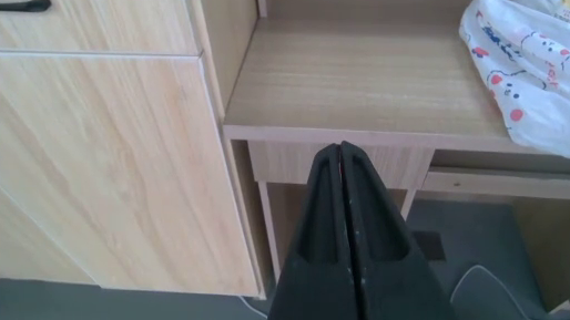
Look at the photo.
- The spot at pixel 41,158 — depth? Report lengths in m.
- about 0.590 metres
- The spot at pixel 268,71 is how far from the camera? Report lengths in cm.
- about 59.8 centimetres
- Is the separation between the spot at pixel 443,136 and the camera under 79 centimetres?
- yes
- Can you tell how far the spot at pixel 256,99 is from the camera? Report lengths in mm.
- about 550 millimetres
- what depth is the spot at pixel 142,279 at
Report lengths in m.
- about 0.927 metres
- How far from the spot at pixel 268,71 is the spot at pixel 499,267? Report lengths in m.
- about 0.926 metres
